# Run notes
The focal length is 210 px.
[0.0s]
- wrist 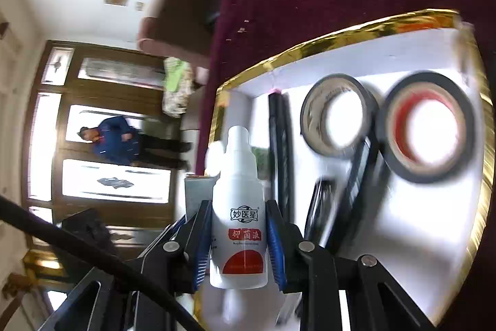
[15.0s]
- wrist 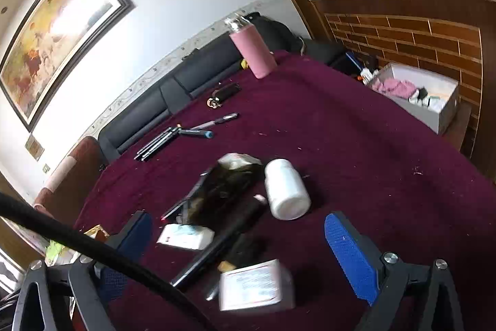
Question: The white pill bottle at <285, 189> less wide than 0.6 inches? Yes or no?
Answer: no

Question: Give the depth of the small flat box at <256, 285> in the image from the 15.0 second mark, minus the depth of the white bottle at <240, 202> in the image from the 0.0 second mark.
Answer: 1.2 inches

